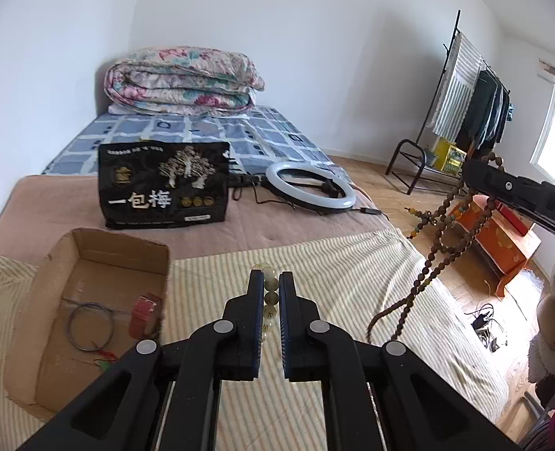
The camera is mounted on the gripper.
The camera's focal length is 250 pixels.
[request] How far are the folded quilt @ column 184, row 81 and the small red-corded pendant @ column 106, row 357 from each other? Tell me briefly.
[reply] About 1.078 meters.
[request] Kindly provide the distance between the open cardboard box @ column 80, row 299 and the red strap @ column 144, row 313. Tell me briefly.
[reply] Roughly 0.126 meters.
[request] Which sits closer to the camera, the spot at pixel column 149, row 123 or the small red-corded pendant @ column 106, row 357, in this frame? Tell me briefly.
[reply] The small red-corded pendant @ column 106, row 357 is closest.
